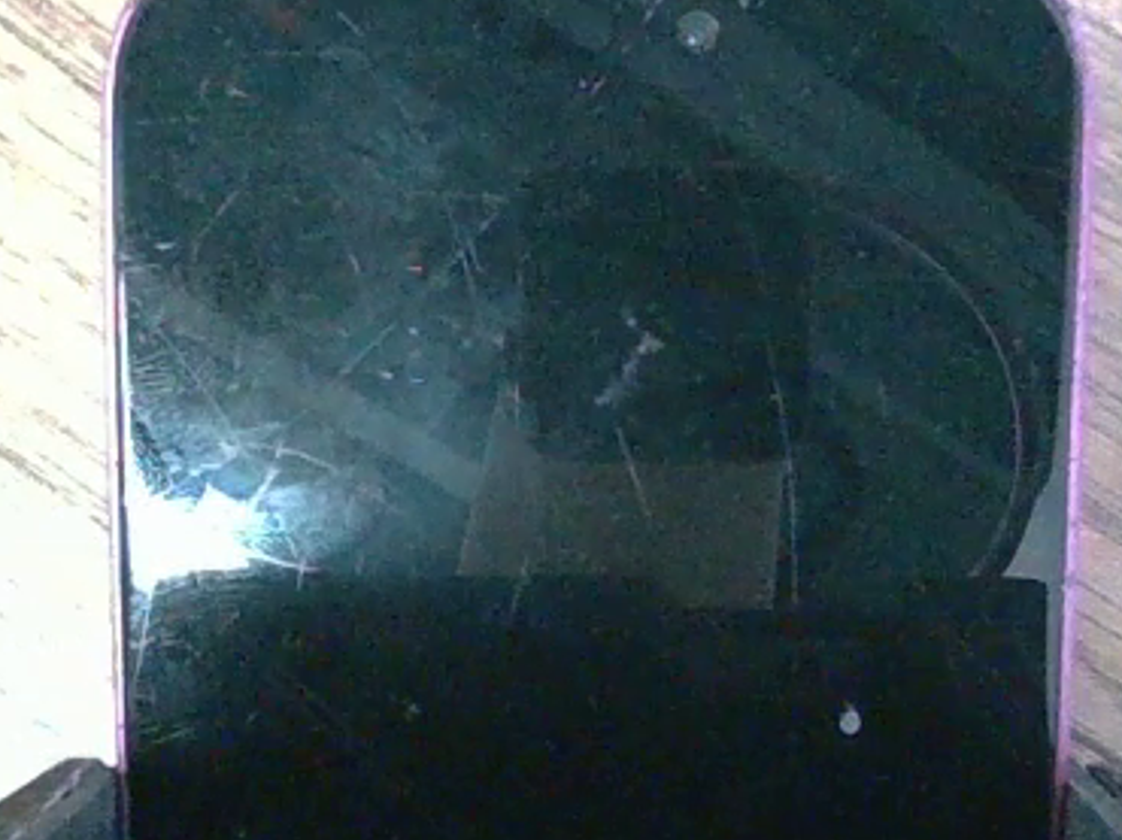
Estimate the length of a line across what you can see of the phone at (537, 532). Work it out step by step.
Actual size ≈ 7.1 cm
Endpoints: (119, 532), (1071, 532)
Size in pixels = 1071 − 119 = 952 px
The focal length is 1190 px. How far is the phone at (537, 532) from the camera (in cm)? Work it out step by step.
Depth = focal length × actual size / size in pixels = 1190 × 7.1 / 952 = 8.9 cm
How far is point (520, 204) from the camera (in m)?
0.087
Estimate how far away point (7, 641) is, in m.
0.132
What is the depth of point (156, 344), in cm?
8.8
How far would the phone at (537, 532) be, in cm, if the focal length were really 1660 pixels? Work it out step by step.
Depth = focal length × actual size / size in pixels = 1660 × 7.1 / 952 = 12.4 cm
